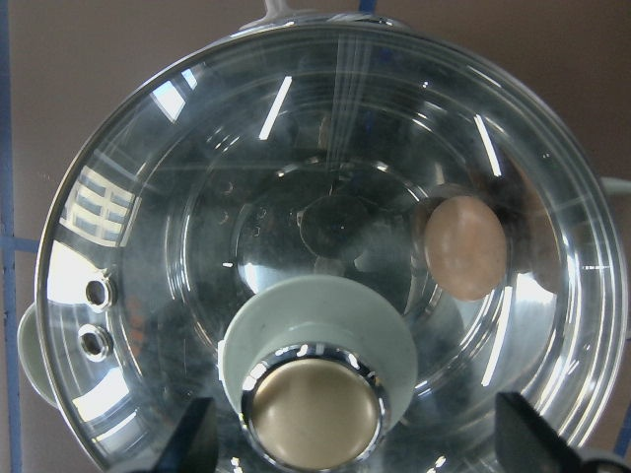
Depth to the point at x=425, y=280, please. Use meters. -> 0.284 meters
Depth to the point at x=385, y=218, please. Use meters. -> 0.282 meters
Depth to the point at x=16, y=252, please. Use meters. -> 0.345 meters
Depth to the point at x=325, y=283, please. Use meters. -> 0.161 meters
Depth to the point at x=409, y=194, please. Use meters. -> 0.270 meters
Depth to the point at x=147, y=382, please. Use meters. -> 0.218 meters
